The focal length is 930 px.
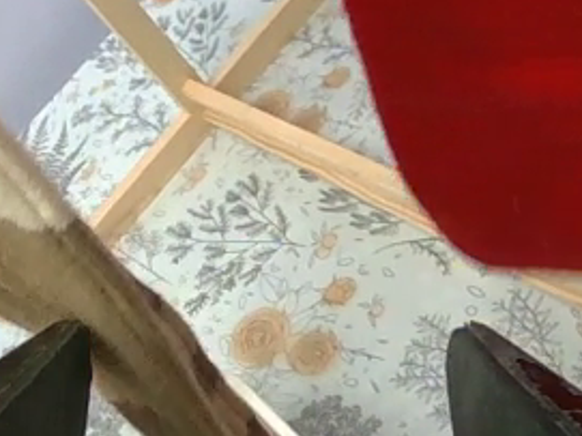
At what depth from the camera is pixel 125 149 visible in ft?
2.361

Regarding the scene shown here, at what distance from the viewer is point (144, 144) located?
0.709 meters

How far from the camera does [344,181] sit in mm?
569

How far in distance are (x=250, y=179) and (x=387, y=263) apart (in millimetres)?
137

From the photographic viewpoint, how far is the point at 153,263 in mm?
629

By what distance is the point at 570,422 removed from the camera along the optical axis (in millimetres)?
99

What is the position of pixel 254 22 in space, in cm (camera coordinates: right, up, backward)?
(-2.9, 15.2, -72.4)

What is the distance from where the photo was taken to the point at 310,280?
1.807 feet

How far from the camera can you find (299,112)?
0.638 metres

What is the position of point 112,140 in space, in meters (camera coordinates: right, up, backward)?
(-0.142, 0.061, -0.736)

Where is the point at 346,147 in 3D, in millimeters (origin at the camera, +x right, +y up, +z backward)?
(35, 45, -597)

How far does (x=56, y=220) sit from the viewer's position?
13.8 cm

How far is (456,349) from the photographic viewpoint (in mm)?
138
